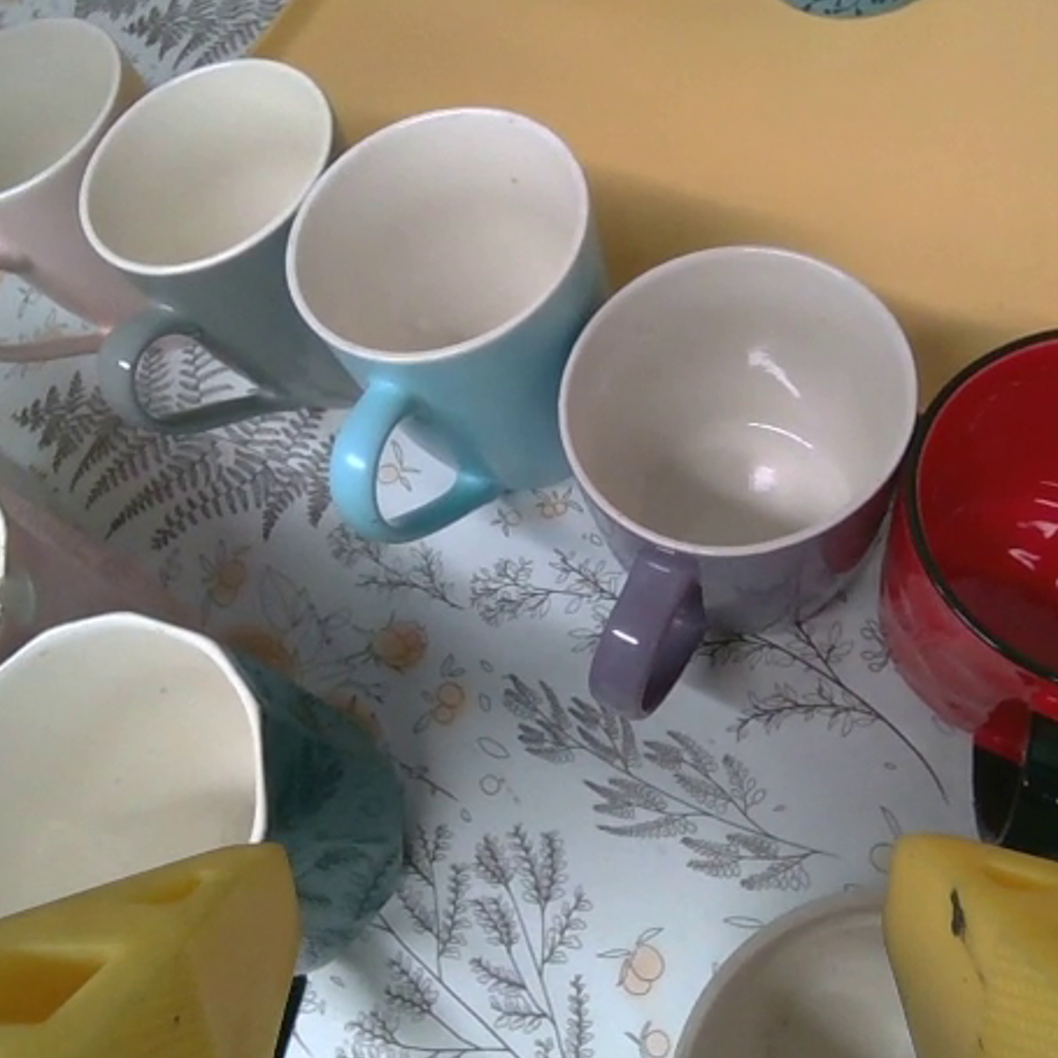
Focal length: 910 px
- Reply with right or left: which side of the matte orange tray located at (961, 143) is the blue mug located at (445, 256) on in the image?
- left
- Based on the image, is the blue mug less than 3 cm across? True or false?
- false
